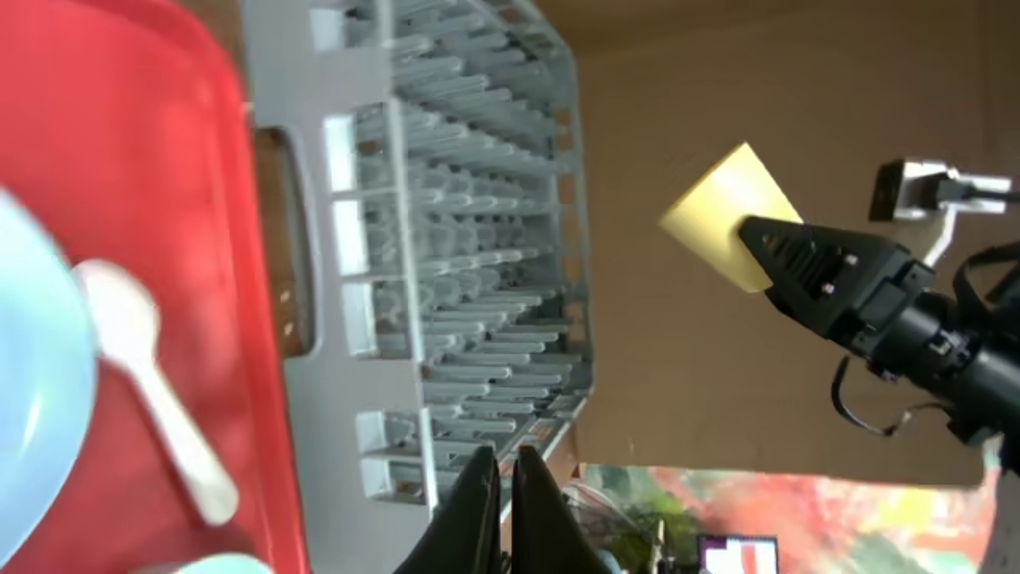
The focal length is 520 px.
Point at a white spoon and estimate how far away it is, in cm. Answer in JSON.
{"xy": [121, 305], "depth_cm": 23.9}
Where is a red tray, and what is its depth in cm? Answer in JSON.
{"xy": [125, 157], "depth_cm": 25.3}
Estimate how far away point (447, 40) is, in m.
0.519
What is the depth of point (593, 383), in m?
0.748
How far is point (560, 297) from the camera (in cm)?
73.5
